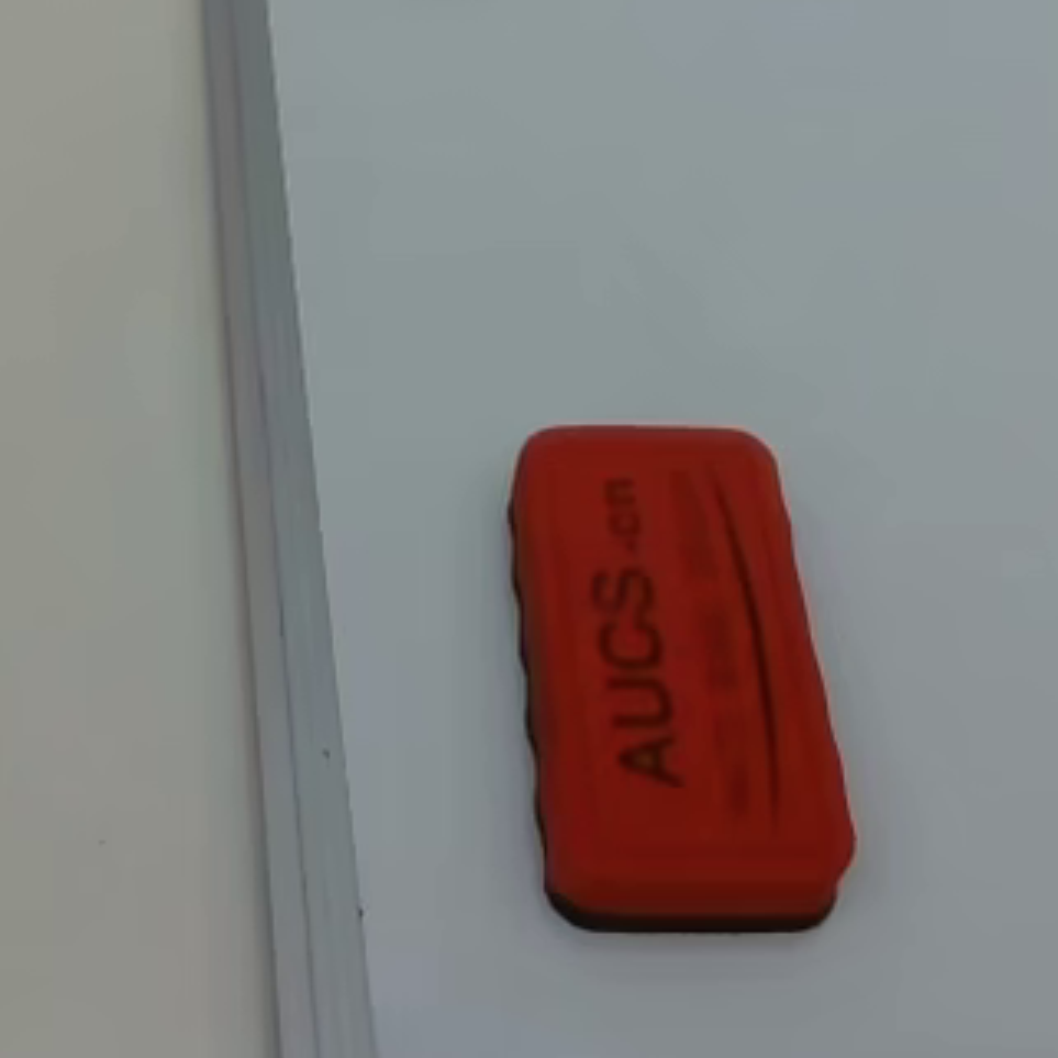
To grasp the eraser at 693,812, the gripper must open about 58 mm.
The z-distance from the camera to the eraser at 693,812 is 379 mm.
